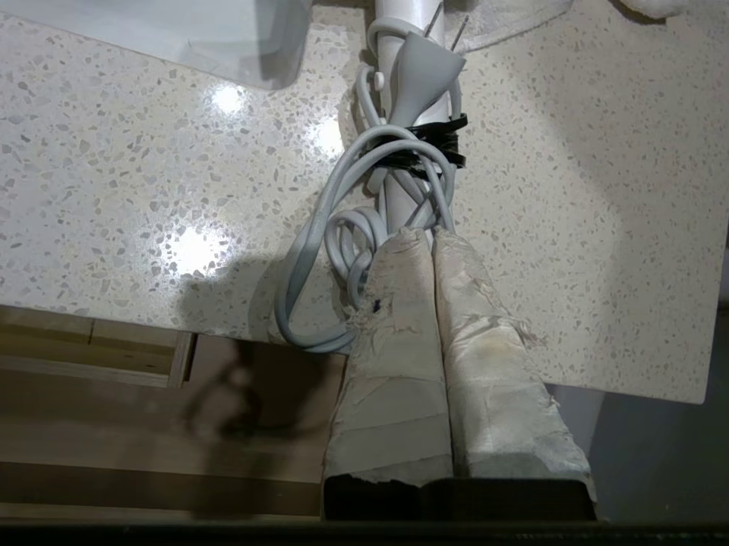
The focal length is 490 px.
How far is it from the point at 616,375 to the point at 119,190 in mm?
307

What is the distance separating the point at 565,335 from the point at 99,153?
0.276 metres

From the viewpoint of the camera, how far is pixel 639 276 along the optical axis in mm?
317

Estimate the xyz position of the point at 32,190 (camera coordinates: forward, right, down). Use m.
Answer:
(0.234, -0.155, -0.038)

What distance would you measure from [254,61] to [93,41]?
0.076 meters

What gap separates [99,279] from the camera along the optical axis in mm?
238

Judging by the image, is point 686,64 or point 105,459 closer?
point 686,64

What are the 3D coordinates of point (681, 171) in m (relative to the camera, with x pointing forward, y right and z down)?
(0.328, 0.221, -0.071)

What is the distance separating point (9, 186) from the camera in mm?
232

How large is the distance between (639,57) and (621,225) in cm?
11.6

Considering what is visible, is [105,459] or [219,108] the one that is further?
[105,459]

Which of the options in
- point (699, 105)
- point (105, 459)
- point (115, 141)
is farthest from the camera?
point (105, 459)

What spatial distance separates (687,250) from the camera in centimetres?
32.8

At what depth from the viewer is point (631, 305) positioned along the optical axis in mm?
313

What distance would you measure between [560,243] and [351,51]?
0.555ft

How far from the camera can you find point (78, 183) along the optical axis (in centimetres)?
23.8

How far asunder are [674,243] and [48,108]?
378 mm

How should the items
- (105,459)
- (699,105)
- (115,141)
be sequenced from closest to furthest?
(115,141)
(699,105)
(105,459)

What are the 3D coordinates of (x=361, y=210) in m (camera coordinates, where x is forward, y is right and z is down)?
(0.245, -0.001, -0.031)

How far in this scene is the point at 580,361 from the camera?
0.981 feet

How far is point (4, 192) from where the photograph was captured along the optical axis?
0.759ft

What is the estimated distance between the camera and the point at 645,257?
0.319 metres
